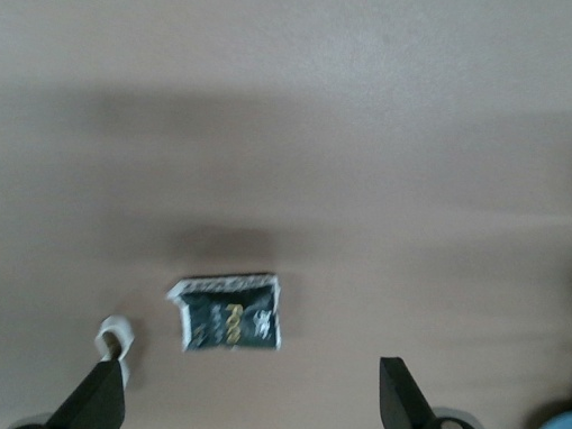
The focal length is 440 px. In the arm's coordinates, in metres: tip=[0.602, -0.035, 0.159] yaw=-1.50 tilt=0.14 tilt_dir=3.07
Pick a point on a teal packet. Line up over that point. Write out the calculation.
Teal packet: at (226, 310)
Spot straight below the gripper: (268, 232)
Error right in the image ~ -0.028 m
Error up in the image ~ -0.048 m
Image right, in the arm's axes = (cos(yaw), sin(yaw)) = (cos(-1.50), sin(-1.50)) = (0.071, -0.997)
Image up, in the arm's axes = (-sin(yaw), cos(yaw)) = (0.997, 0.071)
Move = error right * image right + error up * image up = -0.028 * (0.071, -0.997) + (-0.048) * (0.997, 0.071) = (-0.050, 0.025) m
Target = tip + move = (0.602, -0.035) + (-0.050, 0.025) = (0.552, -0.010) m
Length of the move = sqrt((-0.050)**2 + 0.025**2) = 0.056 m
Lined up before the move (within 0.02 m)? 0.056 >= 0.02, so no
